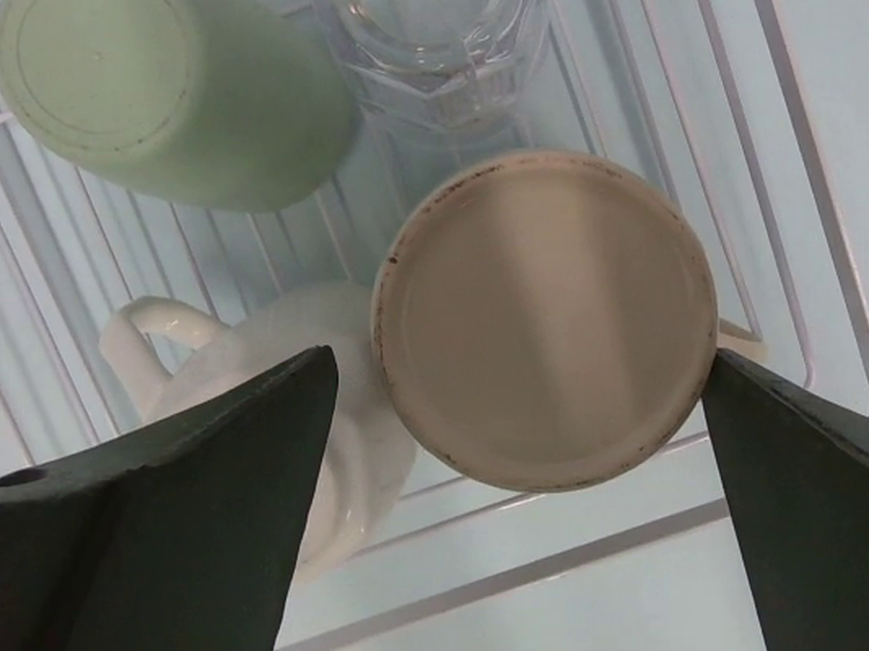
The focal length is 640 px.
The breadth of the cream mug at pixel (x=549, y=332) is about 8 centimeters.
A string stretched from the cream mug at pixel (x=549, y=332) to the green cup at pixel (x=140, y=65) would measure 12 centimeters.
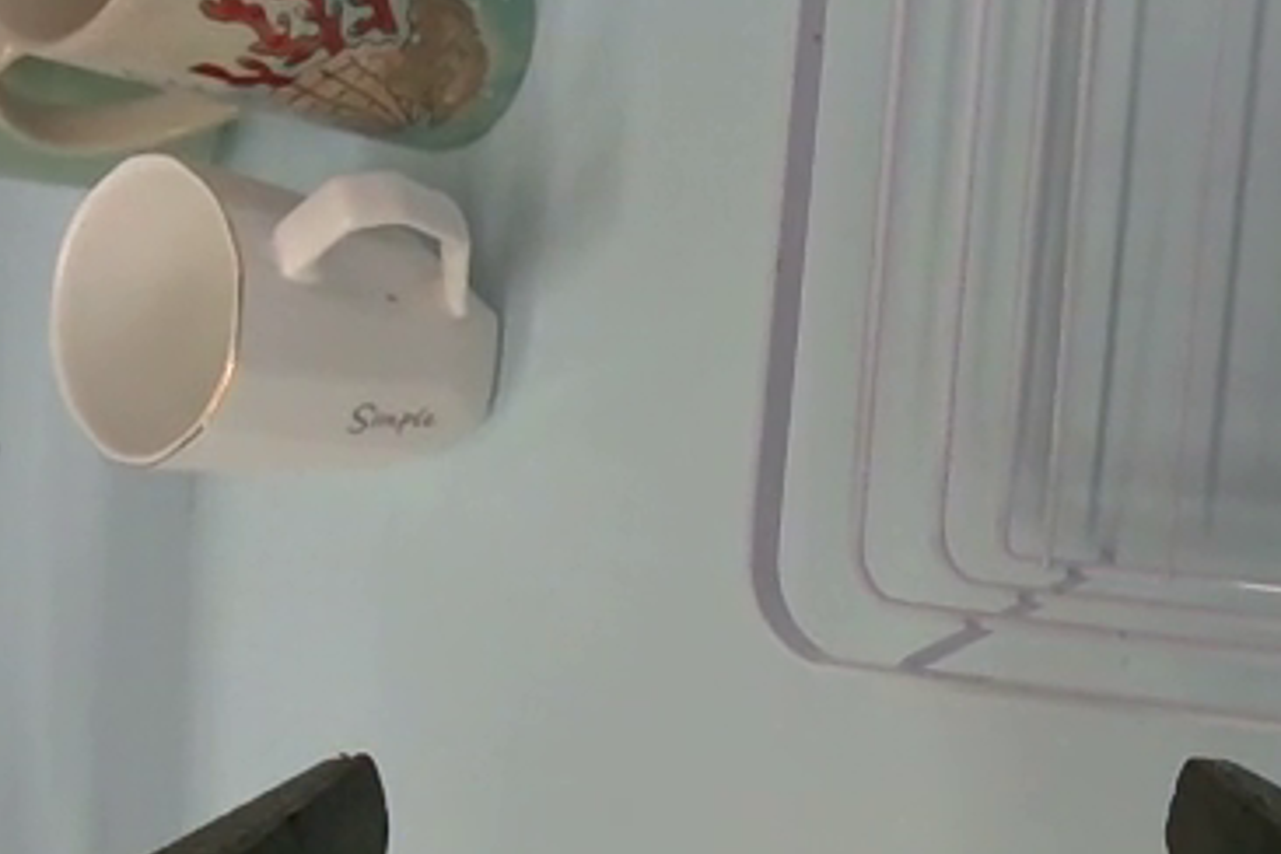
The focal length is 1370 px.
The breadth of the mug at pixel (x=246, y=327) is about 8 centimeters.
